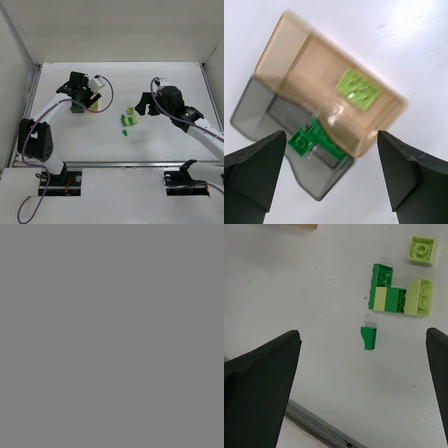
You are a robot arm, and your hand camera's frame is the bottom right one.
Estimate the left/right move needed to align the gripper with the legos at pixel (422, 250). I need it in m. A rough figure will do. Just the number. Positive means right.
+0.07

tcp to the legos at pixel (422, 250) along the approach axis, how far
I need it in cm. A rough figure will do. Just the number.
18

